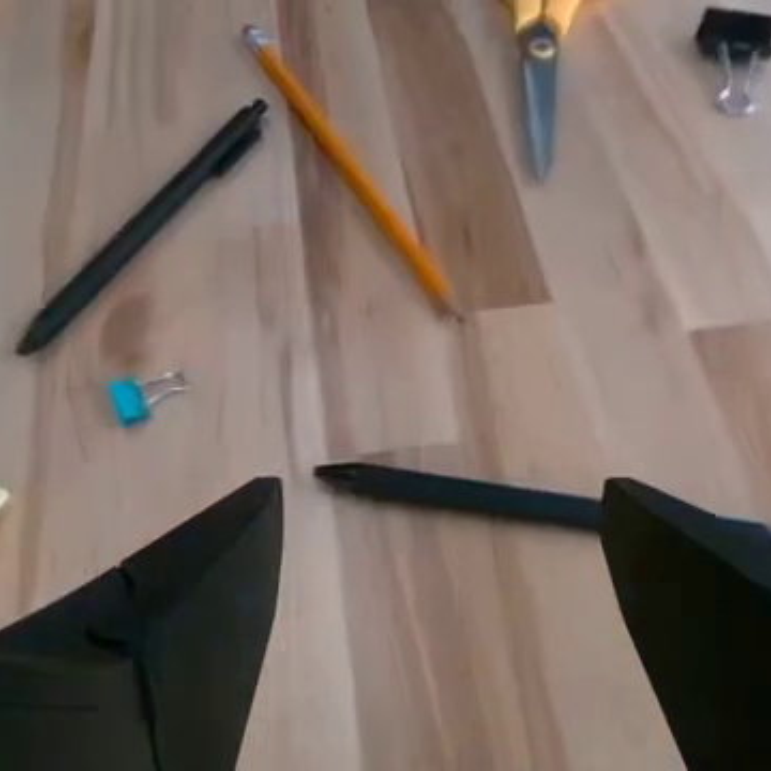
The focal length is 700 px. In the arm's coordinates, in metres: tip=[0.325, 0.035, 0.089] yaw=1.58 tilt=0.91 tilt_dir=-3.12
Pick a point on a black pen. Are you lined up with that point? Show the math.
Black pen: pixel (236, 138)
Going straight down, the gripper lands at: (430, 646)
Gap right in the picture ~ -0.075 m
Gap up in the picture ~ 0.198 m
Picture right, in the arm's axes = (cos(yaw), sin(yaw)) = (cos(1.58), sin(1.58)) = (-0.009, 1.000)
Picture up, in the arm's axes = (-sin(yaw), cos(yaw)) = (-1.000, -0.009)
Move = gap right * picture right + gap up * picture up = -0.075 * (-0.009, 1.000) + 0.198 * (-1.000, -0.009) = (-0.197, -0.077) m
Target = tip + move = (0.325, 0.035) + (-0.197, -0.077) = (0.128, -0.042) m
Length of the move = sqrt((-0.197)**2 + (-0.077)**2) = 0.212 m
Lined up (within 0.02 m)? 0.212 >= 0.02, so no
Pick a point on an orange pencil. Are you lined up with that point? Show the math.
Orange pencil: pixel (309, 110)
Going straight down, the gripper lands at: (430, 646)
Gap right in the picture ~ -0.047 m
Gap up in the picture ~ 0.218 m
Picture right, in the arm's axes = (cos(yaw), sin(yaw)) = (cos(1.58), sin(1.58)) = (-0.009, 1.000)
Picture up, in the arm's axes = (-sin(yaw), cos(yaw)) = (-1.000, -0.009)
Move = gap right * picture right + gap up * picture up = -0.047 * (-0.009, 1.000) + 0.218 * (-1.000, -0.009) = (-0.218, -0.049) m
Target = tip + move = (0.325, 0.035) + (-0.218, -0.049) = (0.107, -0.014) m
Length of the move = sqrt((-0.218)**2 + (-0.049)**2) = 0.223 m
Lined up (within 0.02 m)? 0.223 >= 0.02, so no
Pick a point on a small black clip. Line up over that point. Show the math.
Small black clip: pixel (737, 33)
Going straight down, the gripper lands at: (430, 646)
Gap right in the picture ~ 0.148 m
Gap up in the picture ~ 0.271 m
Picture right, in the arm's axes = (cos(yaw), sin(yaw)) = (cos(1.58), sin(1.58)) = (-0.009, 1.000)
Picture up, in the arm's axes = (-sin(yaw), cos(yaw)) = (-1.000, -0.009)
Move = gap right * picture right + gap up * picture up = 0.148 * (-0.009, 1.000) + 0.271 * (-1.000, -0.009) = (-0.272, 0.146) m
Target = tip + move = (0.325, 0.035) + (-0.272, 0.146) = (0.053, 0.181) m
Length of the move = sqrt((-0.272)**2 + 0.146**2) = 0.309 m
Lined up before moving (within 0.02 m)? 0.309 >= 0.02, so no
